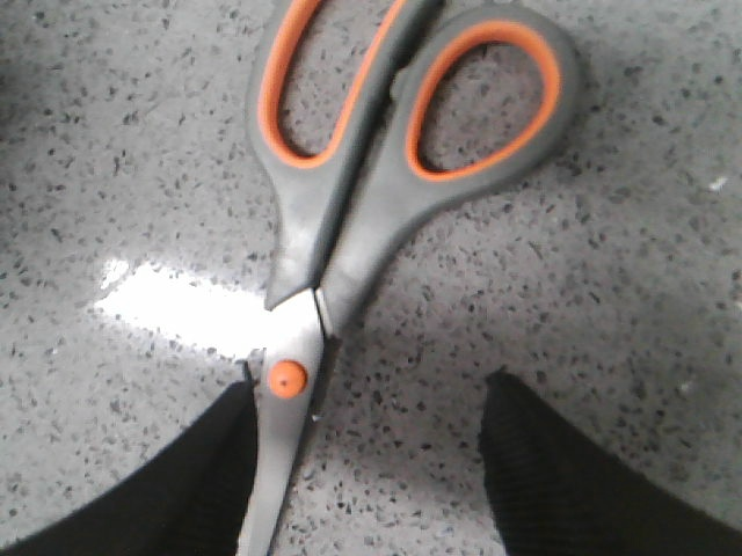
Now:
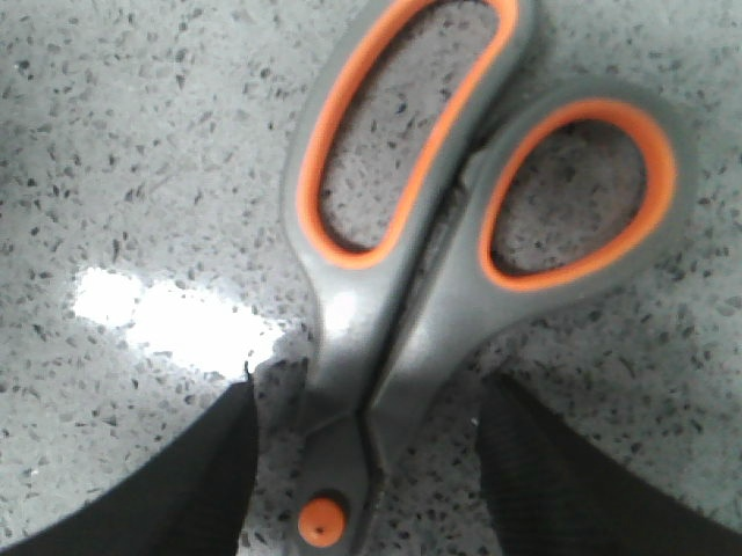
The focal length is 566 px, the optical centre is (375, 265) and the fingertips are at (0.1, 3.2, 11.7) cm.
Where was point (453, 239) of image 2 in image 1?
[386, 140]
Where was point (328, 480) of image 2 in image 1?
[291, 349]
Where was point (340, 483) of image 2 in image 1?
[301, 354]
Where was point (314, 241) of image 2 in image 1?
[273, 146]
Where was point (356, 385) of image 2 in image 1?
[310, 267]
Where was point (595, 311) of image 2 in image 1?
[508, 204]
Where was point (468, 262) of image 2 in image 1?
[399, 159]
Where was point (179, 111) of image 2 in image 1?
[165, 48]
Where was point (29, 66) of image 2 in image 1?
[44, 16]
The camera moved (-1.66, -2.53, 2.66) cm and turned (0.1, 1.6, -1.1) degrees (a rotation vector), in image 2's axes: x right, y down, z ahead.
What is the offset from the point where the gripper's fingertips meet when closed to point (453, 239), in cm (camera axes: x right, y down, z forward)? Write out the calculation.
Same point in image 1: (386, 140)
Lens distortion: small
Corrected for the turn = (386, 140) rotated by (-0.1, -1.6, 1.1) degrees = (373, 141)
Parallax in y = 141 − 239 = -98 px
Pixels from centre = 141 − 265 = -124 px
Depth = (focal length × move down − pixels from centre × move ahead) ÷ parallax = (566 × (-2.53) − (-124) × 2.66) ÷ (-98) = (-1431.98 − (-329.84)) ÷ (-98) = -1102.14 ÷ (-98) = 11.2 cm
Right of the camera = (x − centre x) × depth ÷ focal length = (453 − 375) × 11.2 ÷ 566 = 1.5 cm
Down from the camera = (y − centre y) × depth ÷ focal length = (239 − 265) × 11.2 ÷ 566 = -0.5 cm
From the fingertips = (right, down, depth) − fingertips = (1.5, -0.5, 11.2) − (0.1, 3.2, 11.7) = (1.4, -3.7, -0.5) cm
Between the fingers? no
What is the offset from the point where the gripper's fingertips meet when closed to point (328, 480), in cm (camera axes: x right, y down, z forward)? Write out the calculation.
Same point in image 1: (291, 349)
Lens distortion: small
Corrected for the turn = (291, 349) rotated by (-0.1, -1.6, 1.1) degrees = (273, 349)
Parallax in y = 349 − 480 = -131 px
Pixels from centre = 349 − 265 = 84 px
Depth = (focal length × move down − pixels from centre × move ahead) ÷ parallax = (566 × (-2.53) − 84 × 2.66) ÷ (-131) = (-1431.98 − 223.44) ÷ (-131) = -1655.42 ÷ (-131) = 12.6 cm
Right of the camera = (x − centre x) × depth ÷ focal length = (328 − 375) × 12.6 ÷ 566 = -1.0 cm
Down from the camera = (y − centre y) × depth ÷ focal length = (480 − 265) × 12.6 ÷ 566 = 4.8 cm
From the fingertips = (right, down, depth) − fingertips = (-1.0, 4.8, 12.6) − (0.1, 3.2, 11.7) = (-1.1, 1.6, 0.9) cm
Between the fingers? maybe
